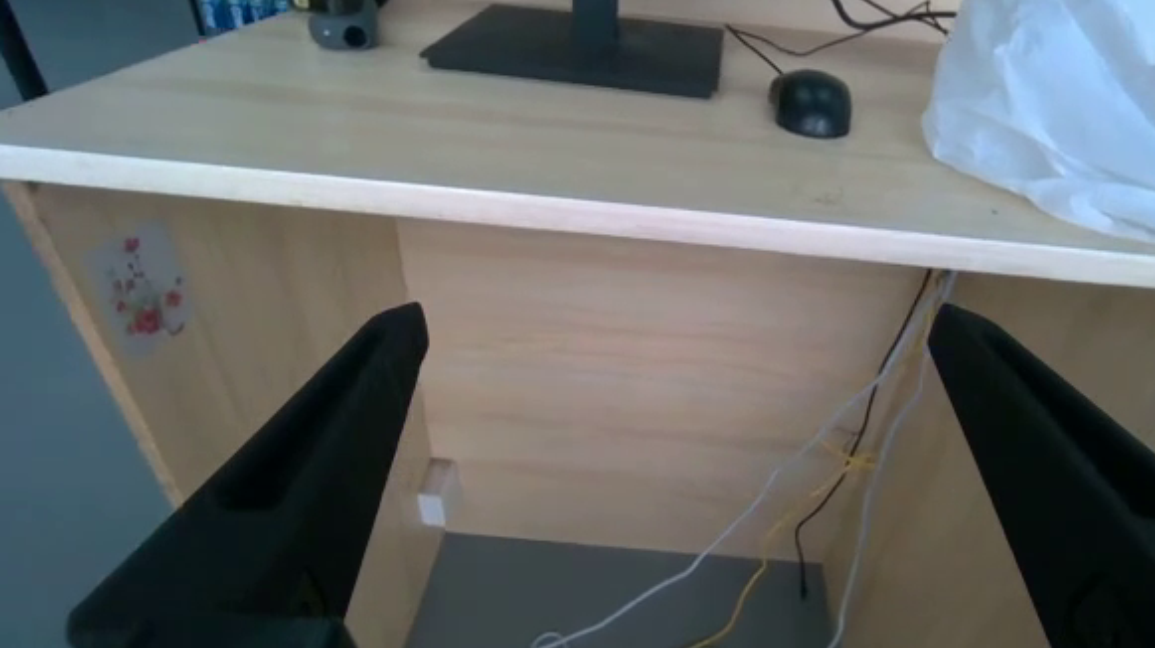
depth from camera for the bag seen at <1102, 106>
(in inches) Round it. The bag seen at <1102, 106> sits about 13 inches away.
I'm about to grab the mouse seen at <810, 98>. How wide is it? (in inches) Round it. I'd estimate 2 inches.
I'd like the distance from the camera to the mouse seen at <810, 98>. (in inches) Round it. Close to 17 inches.
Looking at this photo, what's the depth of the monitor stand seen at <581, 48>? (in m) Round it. Depth: 0.51 meters.
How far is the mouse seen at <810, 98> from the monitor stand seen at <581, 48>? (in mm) Straight line: 194 millimeters.
